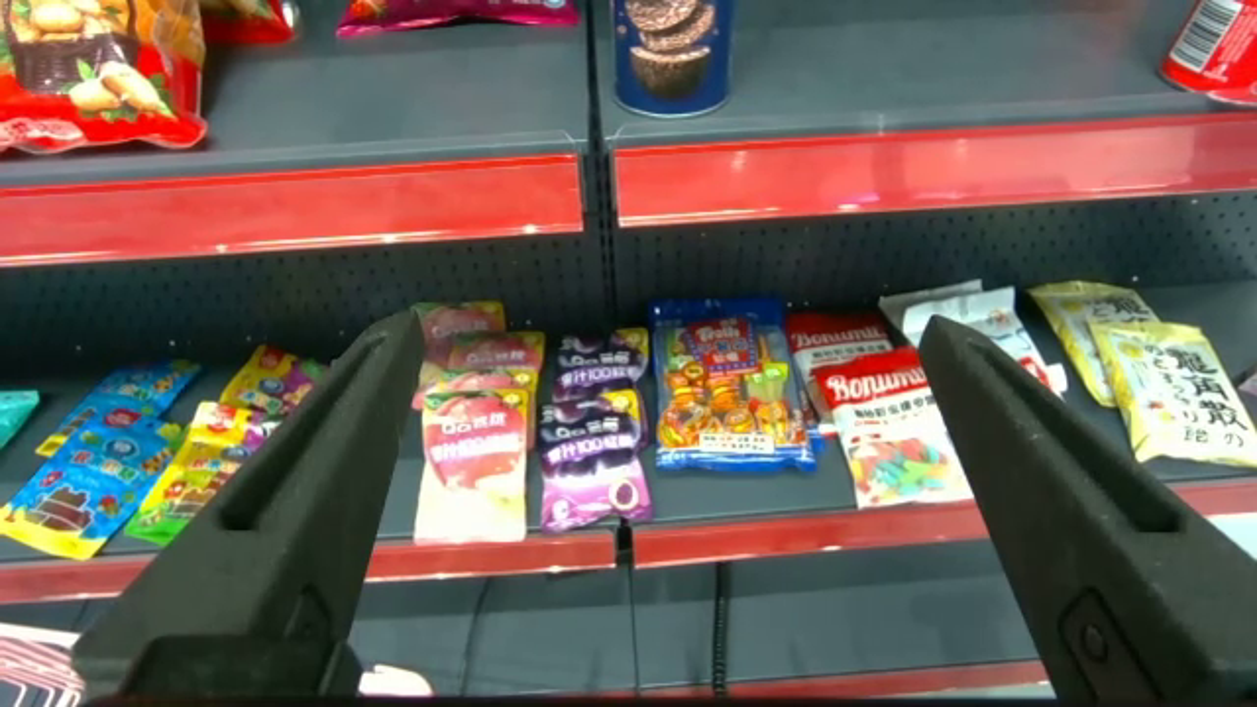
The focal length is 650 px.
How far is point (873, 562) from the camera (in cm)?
105.6
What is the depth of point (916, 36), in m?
0.445
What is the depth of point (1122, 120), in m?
0.367
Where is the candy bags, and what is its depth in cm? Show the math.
Position in the image: (588, 425)
Edges: (542, 466), (635, 456)
Size in the image = √((635 - 542)² + (466 - 456)²) = 94 px
Physical size ≈ 10.1 cm
Distance from the camera = focal length × physical size / size in the image = 650 × 10.1 / 94 = 69.8 cm
